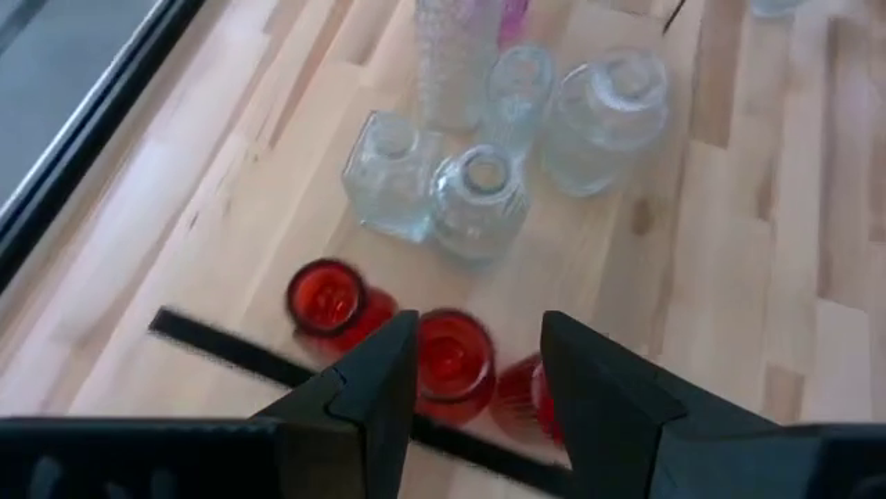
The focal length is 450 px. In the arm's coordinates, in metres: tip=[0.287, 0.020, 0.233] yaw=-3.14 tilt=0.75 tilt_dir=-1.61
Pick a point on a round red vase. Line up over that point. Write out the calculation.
Round red vase: at (457, 354)
Where the gripper would land: (462, 381)
Gap right in the picture: about -0.002 m
Gap up in the picture: about 0.012 m
Picture right, in the arm's axes = (cos(yaw), sin(yaw)) = (cos(-3.14), sin(-3.14)) = (-1.000, -0.002)
Picture up, in the arm's axes = (-sin(yaw), cos(yaw)) = (0.002, -1.000)
Move = gap right * picture right + gap up * picture up = -0.002 * (-1.000, -0.002) + 0.012 * (0.002, -1.000) = (0.002, -0.012) m
Goal = tip + move = (0.287, 0.020) + (0.002, -0.012) = (0.289, 0.008) m
Distance to move = sqrt(0.002^2 + (-0.012)^2) = 0.012 m
Lined up already (within 0.02 m)? 0.012 < 0.02, so yes
